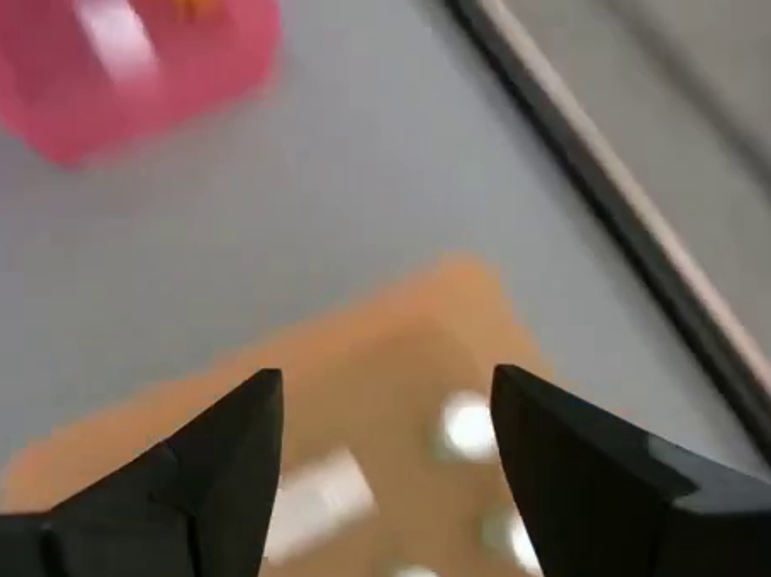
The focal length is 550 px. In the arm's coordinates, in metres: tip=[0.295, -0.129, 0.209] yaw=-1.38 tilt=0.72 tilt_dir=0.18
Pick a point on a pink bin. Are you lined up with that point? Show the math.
Pink bin: pixel (68, 56)
Spot straight below the gripper: (363, 466)
Offset right in the picture ≈ -0.208 m
Offset up in the picture ≈ 0.278 m
Picture right, in the arm's axes = (cos(yaw), sin(yaw)) = (cos(-1.38), sin(-1.38)) = (0.190, -0.982)
Picture up, in the arm's axes = (-sin(yaw), cos(yaw)) = (0.982, 0.190)
Move = offset right · picture right + offset up · picture up = -0.208 · (0.190, -0.982) + 0.278 · (0.982, 0.190) = (0.233, 0.257) m
Target = tip + move = (0.295, -0.129) + (0.233, 0.257) = (0.528, 0.128) m
Length of the move = √(0.233² + 0.257²) = 0.347 m
Lined up (within 0.02 m)? 0.347 ≥ 0.02, so no
